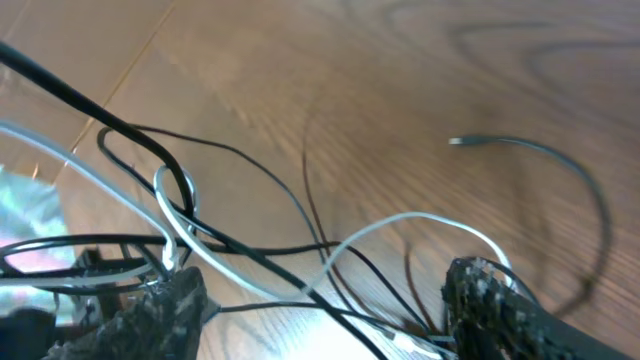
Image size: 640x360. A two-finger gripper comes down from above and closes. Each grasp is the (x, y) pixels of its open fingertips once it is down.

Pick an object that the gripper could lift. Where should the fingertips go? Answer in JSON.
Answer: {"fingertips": [[225, 288], [245, 253]]}

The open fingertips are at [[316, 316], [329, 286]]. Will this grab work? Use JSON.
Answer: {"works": true}

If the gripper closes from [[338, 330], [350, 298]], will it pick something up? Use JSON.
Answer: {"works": false, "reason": "misses"}

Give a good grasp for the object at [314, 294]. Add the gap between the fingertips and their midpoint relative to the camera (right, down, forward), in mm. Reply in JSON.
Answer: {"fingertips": [[315, 313], [329, 288]], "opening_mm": 32, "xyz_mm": [6, 138, 364]}

